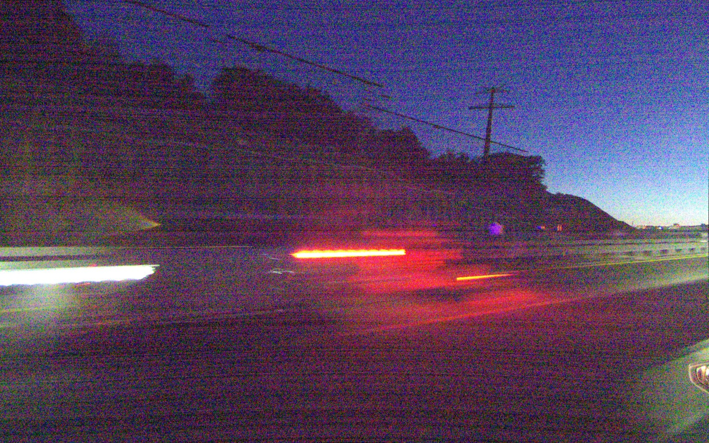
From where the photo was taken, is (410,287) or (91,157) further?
(91,157)

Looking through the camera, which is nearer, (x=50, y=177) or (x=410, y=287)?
(x=410, y=287)

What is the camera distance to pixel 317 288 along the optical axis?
17.5ft

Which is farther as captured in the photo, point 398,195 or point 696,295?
point 398,195

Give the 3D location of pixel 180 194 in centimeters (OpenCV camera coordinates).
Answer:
(-2227, -359, 4588)

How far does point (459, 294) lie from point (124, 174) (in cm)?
4677

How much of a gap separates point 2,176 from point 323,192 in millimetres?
37091

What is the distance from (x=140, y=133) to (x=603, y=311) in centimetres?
6097

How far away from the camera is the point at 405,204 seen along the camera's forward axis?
67218mm

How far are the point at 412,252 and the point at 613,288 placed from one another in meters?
5.74

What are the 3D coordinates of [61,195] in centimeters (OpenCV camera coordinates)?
(-3212, -296, 3952)

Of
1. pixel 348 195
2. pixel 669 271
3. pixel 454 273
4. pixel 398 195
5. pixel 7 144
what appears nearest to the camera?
pixel 454 273

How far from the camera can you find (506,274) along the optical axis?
25.6 feet

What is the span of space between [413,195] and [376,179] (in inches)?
367

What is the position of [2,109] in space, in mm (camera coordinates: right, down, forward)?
(-43583, -13605, 44680)

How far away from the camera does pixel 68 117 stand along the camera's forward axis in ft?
138

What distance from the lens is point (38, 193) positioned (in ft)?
126

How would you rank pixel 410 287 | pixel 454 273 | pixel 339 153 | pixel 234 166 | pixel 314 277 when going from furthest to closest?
pixel 339 153 > pixel 234 166 > pixel 454 273 > pixel 410 287 > pixel 314 277

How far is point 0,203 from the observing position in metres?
36.9

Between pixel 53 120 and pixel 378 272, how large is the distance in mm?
51396

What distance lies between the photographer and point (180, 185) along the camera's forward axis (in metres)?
46.0

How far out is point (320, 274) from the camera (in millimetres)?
5361

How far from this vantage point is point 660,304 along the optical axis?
23.6 feet
